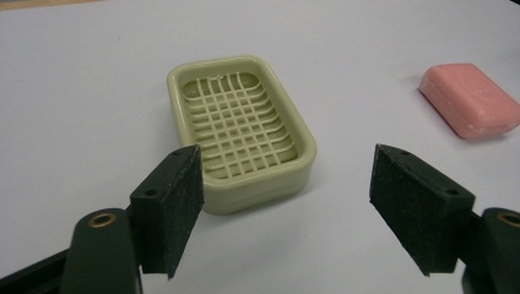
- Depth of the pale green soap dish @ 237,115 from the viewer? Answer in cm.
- 21.5 centimetres.
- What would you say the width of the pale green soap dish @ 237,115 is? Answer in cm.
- 8.3 centimetres.
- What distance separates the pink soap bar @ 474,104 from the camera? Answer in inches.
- 8.8 inches.
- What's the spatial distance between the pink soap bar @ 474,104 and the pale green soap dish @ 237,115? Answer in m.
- 0.200 metres.
